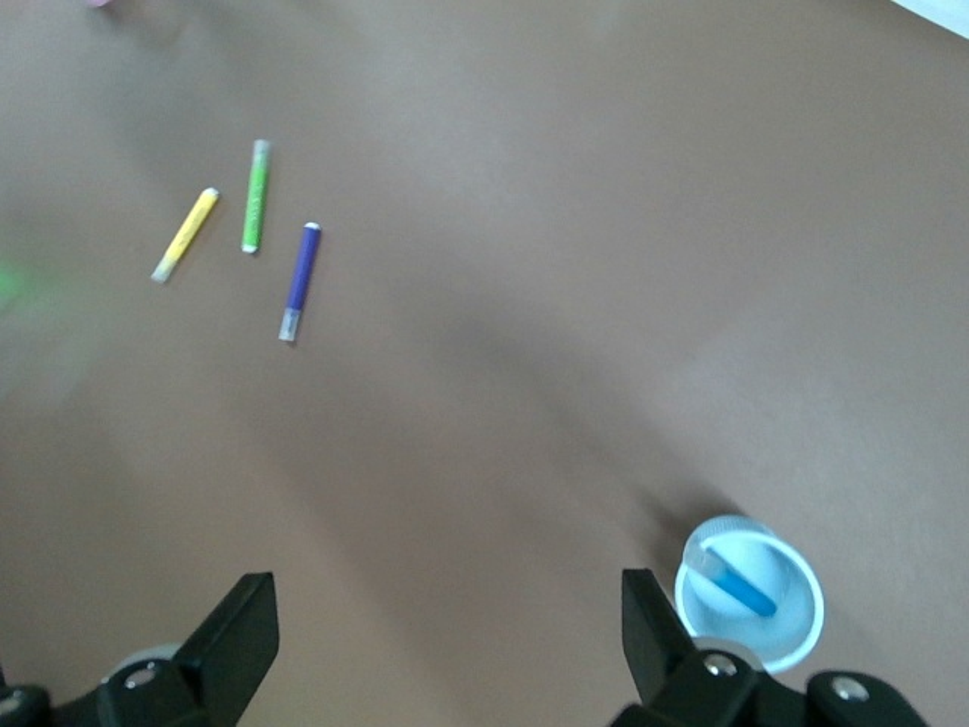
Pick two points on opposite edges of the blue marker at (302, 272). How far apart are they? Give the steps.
True span ≈ 13.3 cm
Edge pixels: (286, 341), (314, 223)
Span in pixels = √((314 - 286)² + (341 - 223)²) = 121 px
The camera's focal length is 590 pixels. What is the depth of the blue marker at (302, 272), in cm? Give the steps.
Depth = focal length · true span / span in pixels = 590 · 13.3 / 121 = 64.9 cm
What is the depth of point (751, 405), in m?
0.48
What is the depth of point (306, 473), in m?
0.62
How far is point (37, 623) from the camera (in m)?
0.74
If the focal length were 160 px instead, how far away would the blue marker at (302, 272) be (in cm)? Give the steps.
Depth = focal length · true span / span in pixels = 160 · 13.3 / 121 = 17.6 cm
